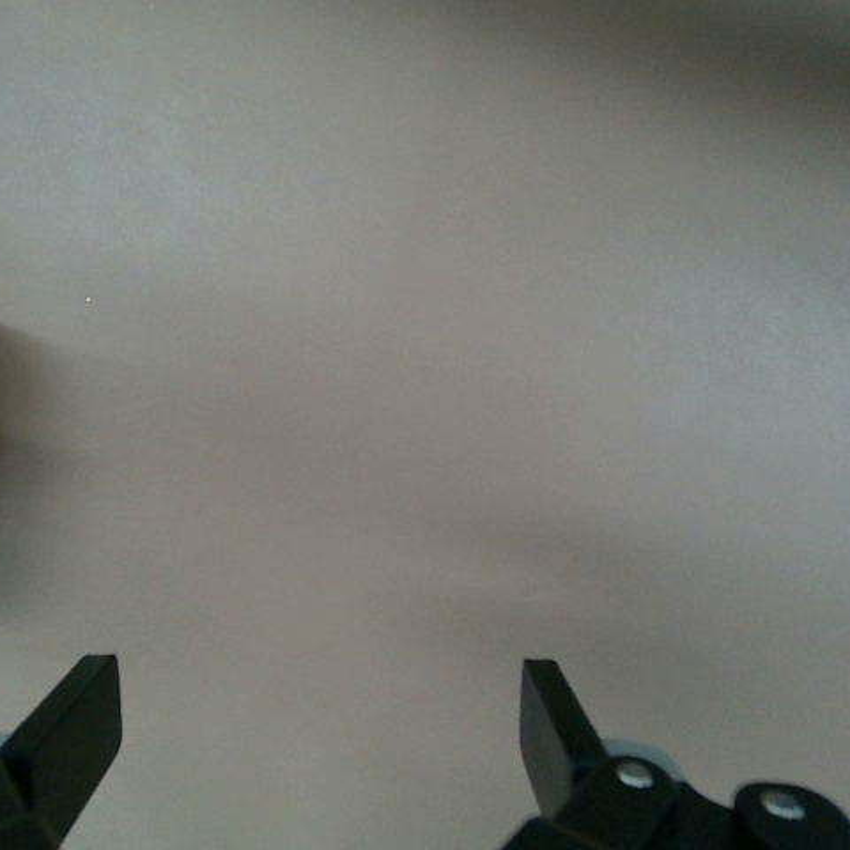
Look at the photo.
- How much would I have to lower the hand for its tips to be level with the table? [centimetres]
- 38.2 centimeters.
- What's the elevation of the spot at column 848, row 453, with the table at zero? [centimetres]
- 0.0 centimeters.
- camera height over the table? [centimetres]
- 53.5 centimeters.
